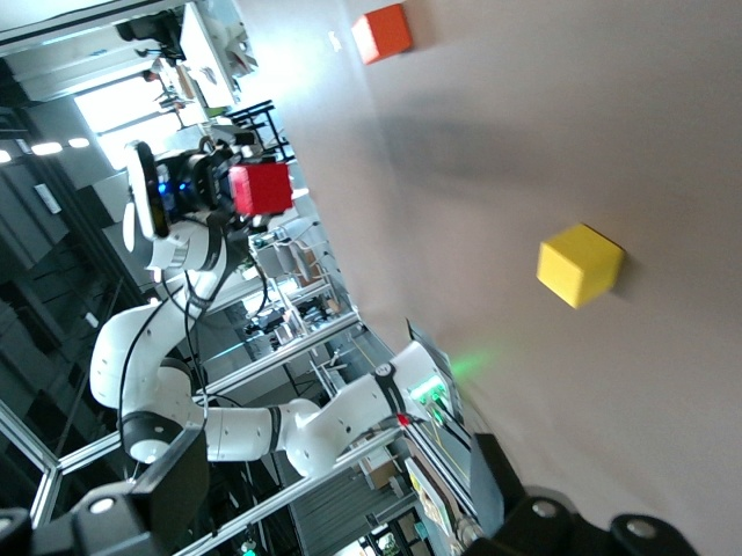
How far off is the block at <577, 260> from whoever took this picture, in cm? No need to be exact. 38 centimeters
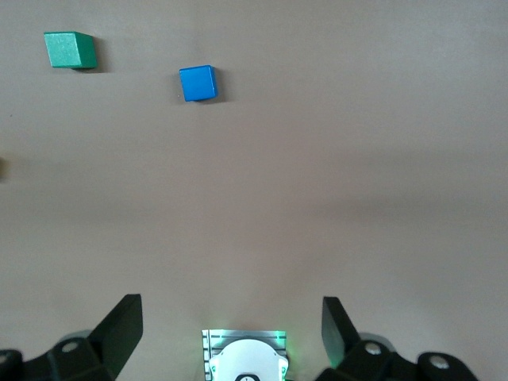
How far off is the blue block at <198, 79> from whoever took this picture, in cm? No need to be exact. 48 centimeters
